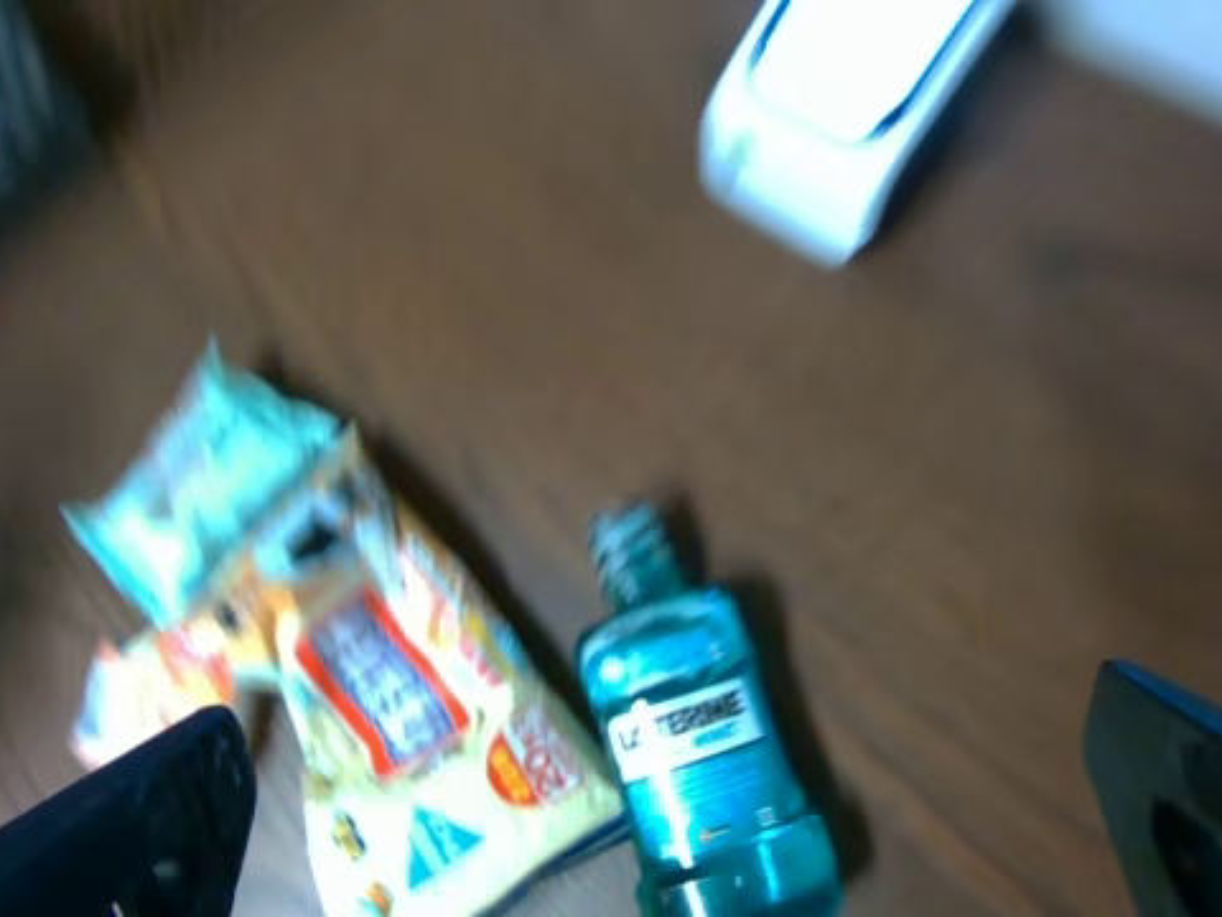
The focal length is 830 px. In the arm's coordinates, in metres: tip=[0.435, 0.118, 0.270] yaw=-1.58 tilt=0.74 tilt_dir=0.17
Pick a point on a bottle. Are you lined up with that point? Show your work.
Bottle: pixel (701, 750)
Spot straight below the gripper: (746, 722)
Error right in the picture ≈ -0.018 m
Error up in the picture ≈ -0.010 m
Picture right, in the arm's axes = (cos(yaw), sin(yaw)) = (cos(-1.58), sin(-1.58)) = (-0.009, -1.000)
Picture up, in the arm's axes = (-sin(yaw), cos(yaw)) = (1.000, -0.009)
Move = error right × picture right + error up × picture up = -0.018 × (-0.009, -1.000) + (-0.010) × (1.000, -0.009) = (-0.010, 0.018) m
Goal = tip + move = (0.435, 0.118) + (-0.010, 0.018) = (0.425, 0.136) m
Distance to move = √((-0.010)² + 0.018²) = 0.021 m
Lined up (within 0.02 m)? 0.021 ≥ 0.02, so no
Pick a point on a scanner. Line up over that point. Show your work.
Scanner: pixel (856, 92)
Spot straight below the gripper: (746, 722)
Error right in the picture ≈ 0.056 m
Error up in the picture ≈ 0.248 m
Picture right, in the arm's axes = (cos(yaw), sin(yaw)) = (cos(-1.58), sin(-1.58)) = (-0.009, -1.000)
Picture up, in the arm's axes = (-sin(yaw), cos(yaw)) = (1.000, -0.009)
Move = error right × picture right + error up × picture up = 0.056 × (-0.009, -1.000) + 0.248 × (1.000, -0.009) = (0.247, -0.058) m
Goal = tip + move = (0.435, 0.118) + (0.247, -0.058) = (0.682, 0.060) m
Distance to move = √(0.247² + (-0.058)²) = 0.254 m
Lined up before moving (within 0.02 m)? 0.254 ≥ 0.02, so no
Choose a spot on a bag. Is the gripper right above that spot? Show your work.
Bag: pixel (408, 714)
Spot straight below the gripper: (746, 722)
Error right in the picture ≈ -0.143 m
Error up in the picture ≈ 0.003 m
Picture right, in the arm's axes = (cos(yaw), sin(yaw)) = (cos(-1.58), sin(-1.58)) = (-0.009, -1.000)
Picture up, in the arm's axes = (-sin(yaw), cos(yaw)) = (1.000, -0.009)
Move = error right × picture right + error up × picture up = -0.143 × (-0.009, -1.000) + 0.003 × (1.000, -0.009) = (0.004, 0.143) m
Goal = tip + move = (0.435, 0.118) + (0.004, 0.143) = (0.439, 0.261) m
Distance to move = √(0.004² + 0.143²) = 0.143 m
Lined up (within 0.02 m)? 0.143 ≥ 0.02, so no
